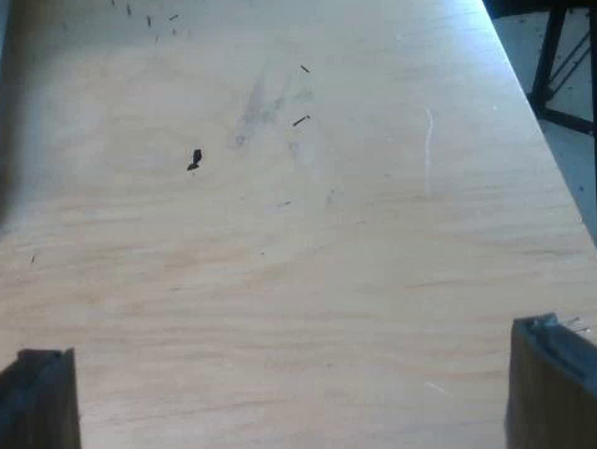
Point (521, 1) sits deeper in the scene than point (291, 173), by 117.5 centimeters.
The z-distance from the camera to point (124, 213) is 35.1 centimeters.
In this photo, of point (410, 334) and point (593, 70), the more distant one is point (593, 70).
